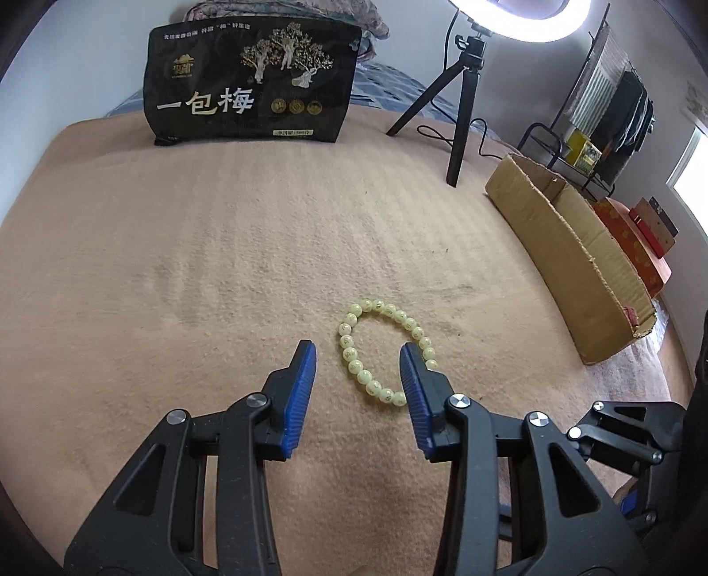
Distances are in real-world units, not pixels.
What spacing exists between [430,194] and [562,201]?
0.260m

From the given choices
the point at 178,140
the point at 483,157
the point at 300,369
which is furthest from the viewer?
the point at 483,157

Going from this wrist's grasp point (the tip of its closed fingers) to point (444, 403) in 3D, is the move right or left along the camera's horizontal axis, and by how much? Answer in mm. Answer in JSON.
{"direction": "right", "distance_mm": 29}

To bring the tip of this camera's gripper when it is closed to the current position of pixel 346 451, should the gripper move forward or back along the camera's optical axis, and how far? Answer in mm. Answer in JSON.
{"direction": "back", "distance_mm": 19}

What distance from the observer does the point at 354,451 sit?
113mm

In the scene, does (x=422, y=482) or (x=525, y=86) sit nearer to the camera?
(x=422, y=482)

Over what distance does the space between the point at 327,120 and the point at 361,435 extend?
30.1 centimetres

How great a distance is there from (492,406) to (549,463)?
0.106 m

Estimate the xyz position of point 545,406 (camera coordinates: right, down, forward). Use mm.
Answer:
(140, 93, 147)

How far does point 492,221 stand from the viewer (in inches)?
10.84

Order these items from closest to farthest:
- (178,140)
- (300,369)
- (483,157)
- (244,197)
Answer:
(300,369)
(244,197)
(178,140)
(483,157)

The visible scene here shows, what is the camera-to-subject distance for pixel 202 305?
0.138 m

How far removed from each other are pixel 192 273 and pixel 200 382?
0.070 meters

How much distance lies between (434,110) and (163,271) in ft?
2.371

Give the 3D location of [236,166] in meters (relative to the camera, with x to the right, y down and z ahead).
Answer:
(-0.112, -0.106, 0.225)

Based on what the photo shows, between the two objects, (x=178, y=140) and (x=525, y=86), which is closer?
(x=178, y=140)

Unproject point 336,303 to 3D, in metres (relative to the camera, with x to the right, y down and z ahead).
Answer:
(-0.011, 0.014, 0.162)

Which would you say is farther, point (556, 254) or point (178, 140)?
point (178, 140)

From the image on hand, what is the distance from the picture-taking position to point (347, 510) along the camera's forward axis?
0.093 meters

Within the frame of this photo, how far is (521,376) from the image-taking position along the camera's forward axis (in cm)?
15.9

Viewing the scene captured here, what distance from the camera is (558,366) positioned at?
0.563 ft

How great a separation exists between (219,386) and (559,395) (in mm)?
234

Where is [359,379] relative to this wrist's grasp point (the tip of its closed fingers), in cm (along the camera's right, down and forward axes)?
(0.2, 1.6, 0.3)

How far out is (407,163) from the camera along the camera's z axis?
0.307m

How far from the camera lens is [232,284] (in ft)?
0.497

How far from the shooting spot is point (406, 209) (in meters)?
0.242

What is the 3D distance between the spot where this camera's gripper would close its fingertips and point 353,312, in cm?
3.1
